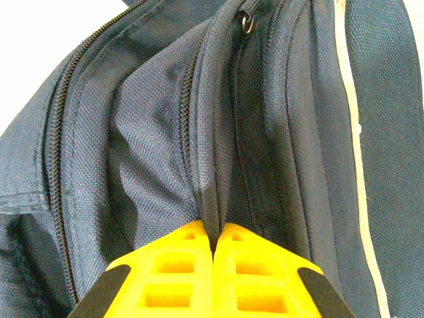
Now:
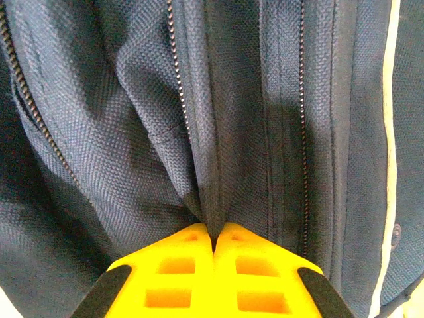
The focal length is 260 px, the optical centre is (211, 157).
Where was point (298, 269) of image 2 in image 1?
on the gripper
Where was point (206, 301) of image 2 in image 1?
on the gripper
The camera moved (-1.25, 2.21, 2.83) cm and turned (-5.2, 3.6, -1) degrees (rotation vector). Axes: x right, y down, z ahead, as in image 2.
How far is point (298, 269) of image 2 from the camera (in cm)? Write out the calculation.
Match in image 1: it moves with the camera, so can't triangulate
Depth by eye ≈ 6.3 cm
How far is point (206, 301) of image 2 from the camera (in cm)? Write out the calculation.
Match in image 1: it moves with the camera, so can't triangulate
Depth by eye ≈ 5.4 cm
